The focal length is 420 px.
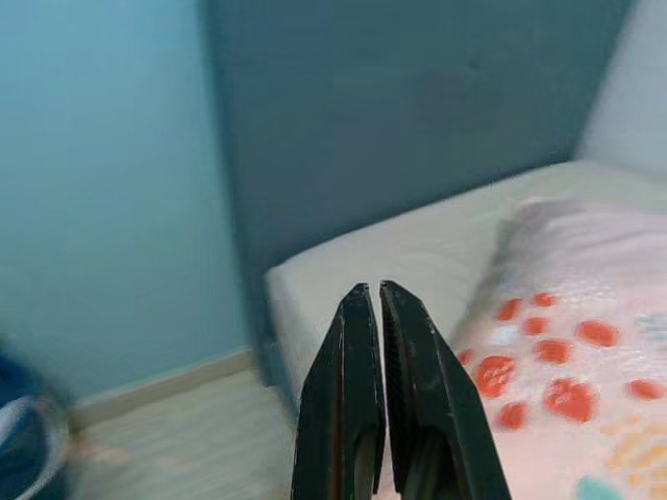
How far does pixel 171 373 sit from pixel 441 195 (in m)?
0.71

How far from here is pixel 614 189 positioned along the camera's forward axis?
2.907 ft

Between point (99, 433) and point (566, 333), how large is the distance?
94.4cm

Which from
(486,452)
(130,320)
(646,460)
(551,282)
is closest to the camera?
(486,452)

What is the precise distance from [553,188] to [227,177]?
0.67 metres

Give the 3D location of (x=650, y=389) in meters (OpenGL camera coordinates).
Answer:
(0.227, -0.102, -0.301)

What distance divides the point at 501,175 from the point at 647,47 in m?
0.39

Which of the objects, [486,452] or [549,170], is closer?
[486,452]

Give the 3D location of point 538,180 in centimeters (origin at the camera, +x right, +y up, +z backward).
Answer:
(45.1, 14.1, -92.6)

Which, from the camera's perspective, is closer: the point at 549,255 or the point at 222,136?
the point at 549,255

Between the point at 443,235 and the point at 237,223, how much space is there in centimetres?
37.3

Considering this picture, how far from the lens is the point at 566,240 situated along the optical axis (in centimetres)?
50.2

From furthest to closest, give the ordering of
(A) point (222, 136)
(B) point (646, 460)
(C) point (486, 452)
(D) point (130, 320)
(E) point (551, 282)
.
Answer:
(D) point (130, 320), (A) point (222, 136), (E) point (551, 282), (B) point (646, 460), (C) point (486, 452)

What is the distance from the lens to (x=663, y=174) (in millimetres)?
896

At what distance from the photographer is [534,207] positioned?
2.285 ft

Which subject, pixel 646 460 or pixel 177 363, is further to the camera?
pixel 177 363

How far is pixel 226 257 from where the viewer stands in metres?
0.83

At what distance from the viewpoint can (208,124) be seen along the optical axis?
649 mm

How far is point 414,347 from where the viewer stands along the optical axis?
3.18 inches

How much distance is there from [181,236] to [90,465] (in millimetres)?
515

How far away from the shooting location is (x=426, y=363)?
0.254 ft

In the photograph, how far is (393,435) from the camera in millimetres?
82

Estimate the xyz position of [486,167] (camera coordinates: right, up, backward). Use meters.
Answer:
(0.323, 0.163, -0.890)
